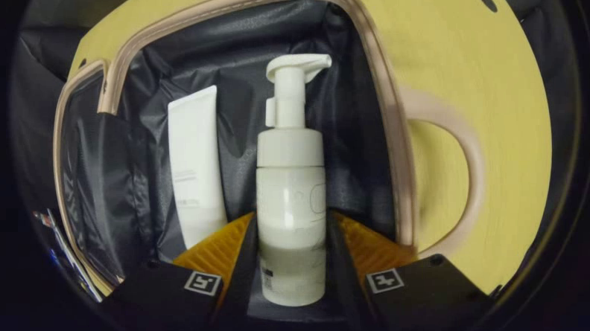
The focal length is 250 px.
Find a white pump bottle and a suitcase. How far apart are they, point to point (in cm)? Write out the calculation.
White pump bottle: pixel (290, 189), depth ≈ 11.4 cm
Suitcase: pixel (383, 85), depth ≈ 12.0 cm
Gap in the image plane ≈ 7.6 cm
Depth gap = 12.0 - 11.4 = 0.6 cm
Straight-line distance = √(gap in the image plane² + depth gap²) = √(7.6² + 0.6²) = 7.6 cm
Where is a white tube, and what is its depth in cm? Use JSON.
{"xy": [194, 159], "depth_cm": 18.2}
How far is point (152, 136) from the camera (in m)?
0.201
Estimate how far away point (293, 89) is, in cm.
13.0
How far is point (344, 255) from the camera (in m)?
0.088
